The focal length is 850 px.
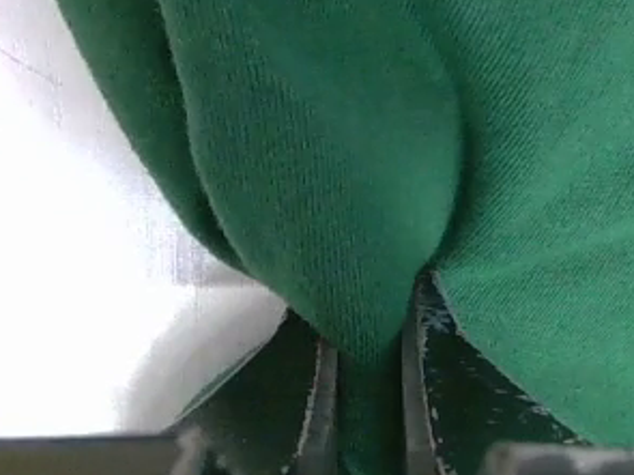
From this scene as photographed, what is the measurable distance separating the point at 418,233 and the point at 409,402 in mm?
35

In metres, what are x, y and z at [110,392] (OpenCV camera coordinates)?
(-0.039, 0.029, 0.162)

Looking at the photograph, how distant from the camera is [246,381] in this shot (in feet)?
0.31

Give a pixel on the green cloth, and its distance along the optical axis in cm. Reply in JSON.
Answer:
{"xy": [340, 136], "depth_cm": 10.6}

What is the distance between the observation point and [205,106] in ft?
0.34

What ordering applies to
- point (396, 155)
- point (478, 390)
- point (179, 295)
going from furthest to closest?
point (179, 295)
point (396, 155)
point (478, 390)

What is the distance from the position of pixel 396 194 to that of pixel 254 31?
0.03 m

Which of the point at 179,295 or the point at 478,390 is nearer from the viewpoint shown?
the point at 478,390

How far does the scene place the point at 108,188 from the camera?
13.5 centimetres

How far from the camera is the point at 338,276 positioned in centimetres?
10.8

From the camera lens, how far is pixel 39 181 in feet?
0.44

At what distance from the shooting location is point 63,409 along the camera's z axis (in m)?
0.16

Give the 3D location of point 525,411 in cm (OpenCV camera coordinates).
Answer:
(2.1, 1.8, 8.3)

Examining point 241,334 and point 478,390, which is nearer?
point 478,390

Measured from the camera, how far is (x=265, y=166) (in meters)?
0.10

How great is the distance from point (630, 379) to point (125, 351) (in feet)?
0.32

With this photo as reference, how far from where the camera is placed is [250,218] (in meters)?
0.11

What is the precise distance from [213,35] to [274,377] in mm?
41
